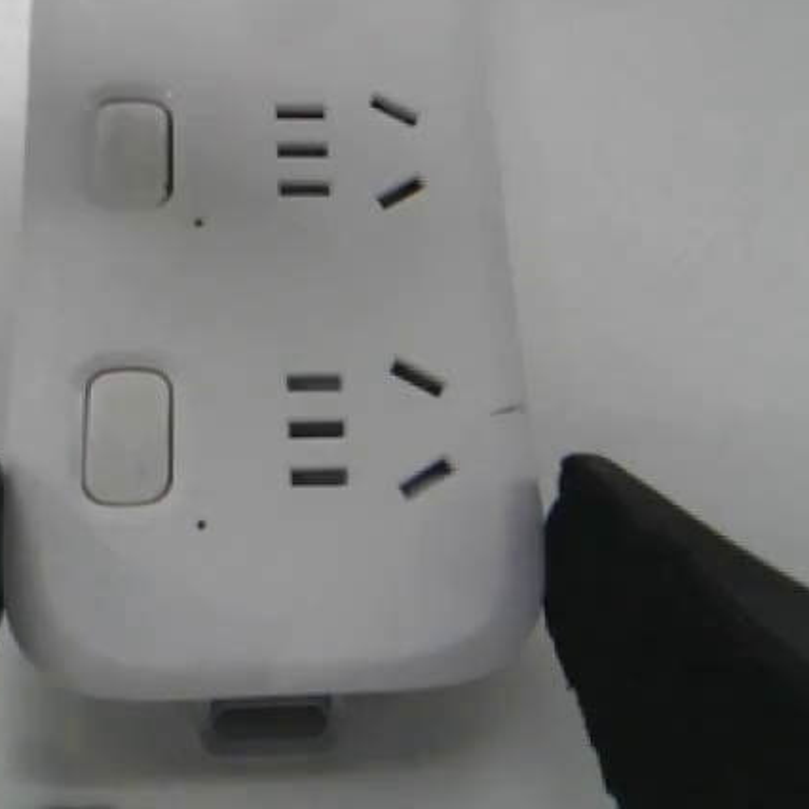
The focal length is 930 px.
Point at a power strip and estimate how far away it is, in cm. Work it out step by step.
Position in the image: (274, 496)
Edges: (19, 298), (511, 298)
Size in the image = 511 - 19 = 492 px
Actual size ≈ 7.1 cm
Distance = focal length * actual size / size in the image = 930 * 7.1 / 492 = 13.4 cm
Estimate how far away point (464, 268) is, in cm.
13.7
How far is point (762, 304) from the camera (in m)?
0.170
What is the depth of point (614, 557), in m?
0.107
